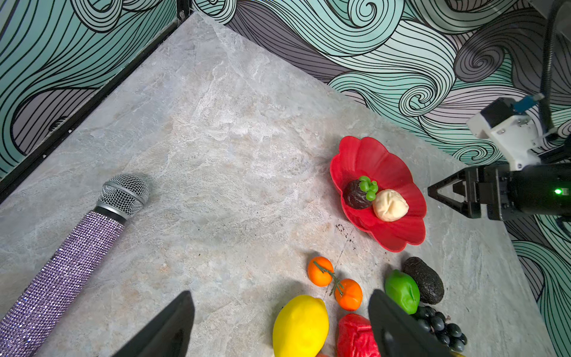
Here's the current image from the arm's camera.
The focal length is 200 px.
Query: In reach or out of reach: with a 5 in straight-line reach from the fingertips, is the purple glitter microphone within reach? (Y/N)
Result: N
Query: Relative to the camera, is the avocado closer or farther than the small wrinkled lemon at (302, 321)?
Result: farther
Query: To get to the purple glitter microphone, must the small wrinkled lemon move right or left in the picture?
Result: left
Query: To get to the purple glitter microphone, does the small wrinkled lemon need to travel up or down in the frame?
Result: up
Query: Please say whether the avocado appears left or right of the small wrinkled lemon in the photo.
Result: right
